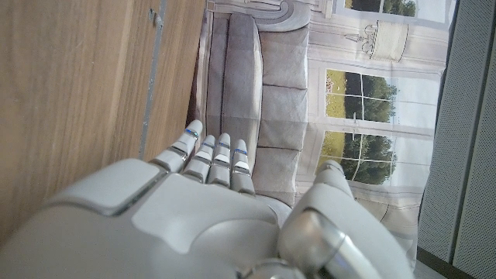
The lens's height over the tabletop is 0.14 m.
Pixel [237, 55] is 0.12 m above the tabletop.
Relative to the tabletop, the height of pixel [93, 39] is 0.00 m.
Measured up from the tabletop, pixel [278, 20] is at 0.23 m.
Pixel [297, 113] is 0.33 m above the tabletop.
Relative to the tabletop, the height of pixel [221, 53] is 0.07 m.
